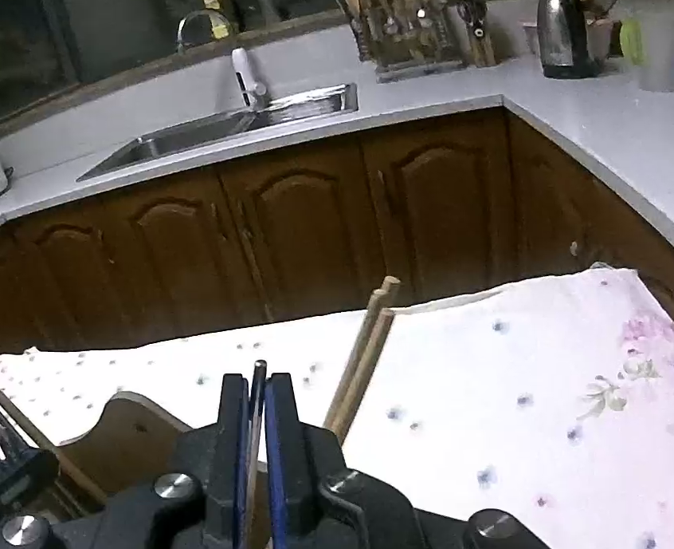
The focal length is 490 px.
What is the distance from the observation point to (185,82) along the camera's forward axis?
61.95 inches

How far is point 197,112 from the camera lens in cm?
162.4

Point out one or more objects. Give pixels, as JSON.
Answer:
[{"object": "thin utensil", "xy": [257, 392]}]

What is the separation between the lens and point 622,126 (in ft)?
2.335

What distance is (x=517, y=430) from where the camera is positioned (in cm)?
34.4

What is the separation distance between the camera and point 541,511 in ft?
0.918

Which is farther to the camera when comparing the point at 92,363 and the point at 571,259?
the point at 571,259

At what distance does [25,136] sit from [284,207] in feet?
4.188

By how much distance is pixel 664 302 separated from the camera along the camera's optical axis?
478mm

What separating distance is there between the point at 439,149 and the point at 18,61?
1792mm

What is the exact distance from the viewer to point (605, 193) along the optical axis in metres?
0.628

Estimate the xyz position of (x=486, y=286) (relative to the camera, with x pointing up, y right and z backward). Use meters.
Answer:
(-0.033, 0.417, -1.320)

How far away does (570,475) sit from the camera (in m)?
0.296

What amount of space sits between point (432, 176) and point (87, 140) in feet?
4.342

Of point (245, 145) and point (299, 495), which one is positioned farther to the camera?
point (245, 145)

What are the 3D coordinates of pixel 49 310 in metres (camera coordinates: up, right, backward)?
(-0.125, -0.921, -1.389)

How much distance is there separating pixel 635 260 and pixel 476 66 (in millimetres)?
1021

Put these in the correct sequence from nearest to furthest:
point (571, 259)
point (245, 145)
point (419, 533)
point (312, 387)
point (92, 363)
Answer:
point (419, 533) < point (312, 387) < point (92, 363) < point (571, 259) < point (245, 145)
